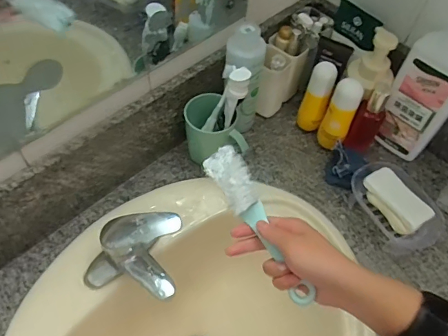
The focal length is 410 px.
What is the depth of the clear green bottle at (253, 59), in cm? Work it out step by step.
Edge pixels: (252, 23), (238, 131)
Real size across the view ≈ 18.3 cm
Size in the image = sqrt((252 - 238)^2 + (131 - 23)^2) = 109 px
Depth = focal length * real size / size in the image = 410 * 18.3 / 109 = 68.8 cm
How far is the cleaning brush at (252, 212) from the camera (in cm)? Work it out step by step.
Edge pixels: (214, 152), (314, 298)
Real size across the view ≈ 20.0 cm
Size in the image = sqrt((314 - 214)^2 + (298 - 152)^2) = 177 px
Depth = focal length * real size / size in the image = 410 * 20.0 / 177 = 46.3 cm
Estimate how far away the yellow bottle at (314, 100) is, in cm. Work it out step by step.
Edge pixels: (329, 61), (304, 130)
Real size across the view ≈ 12.9 cm
Size in the image = sqrt((329 - 304)^2 + (130 - 61)^2) = 73 px
Depth = focal length * real size / size in the image = 410 * 12.9 / 73 = 72.5 cm
